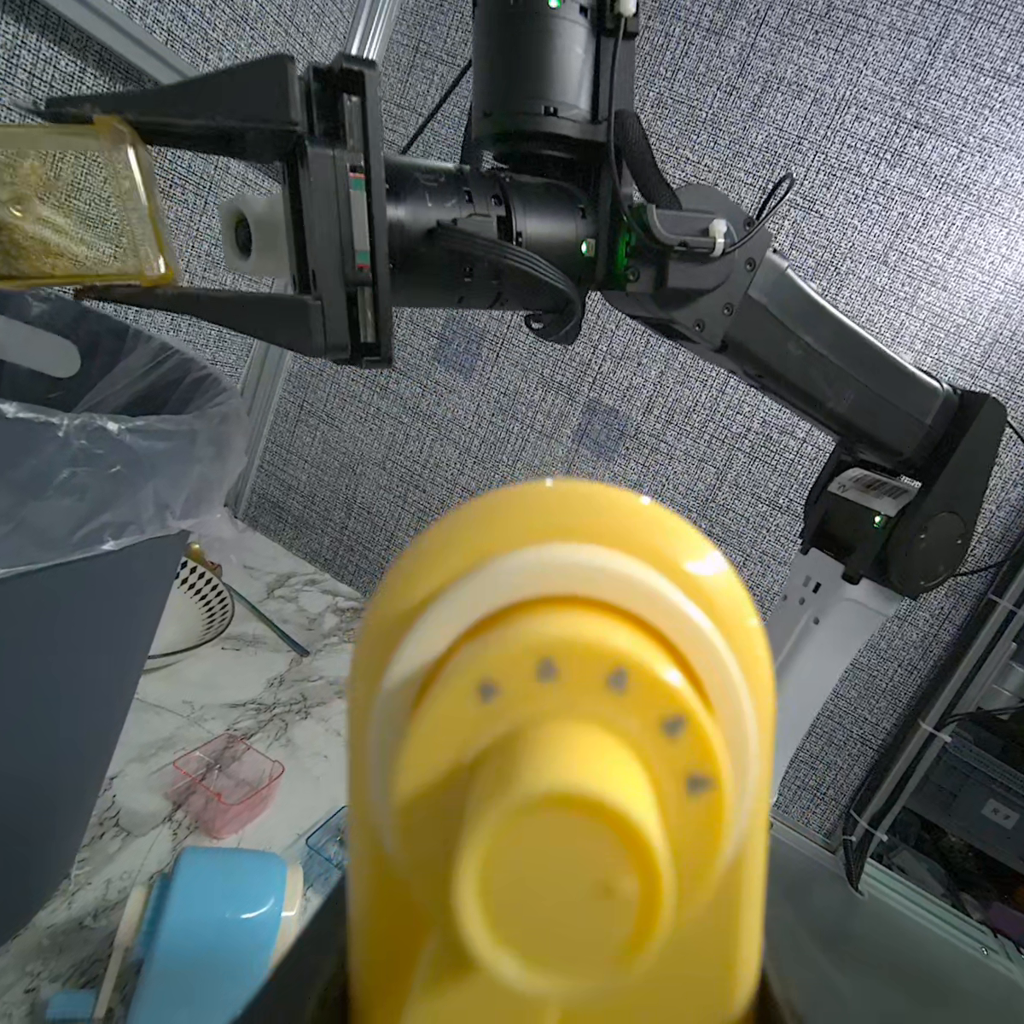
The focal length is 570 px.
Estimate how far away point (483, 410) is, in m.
0.782
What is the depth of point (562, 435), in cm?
76.1
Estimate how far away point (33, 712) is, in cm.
23.7
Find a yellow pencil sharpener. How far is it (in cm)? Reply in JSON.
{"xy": [559, 701], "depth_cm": 5.7}
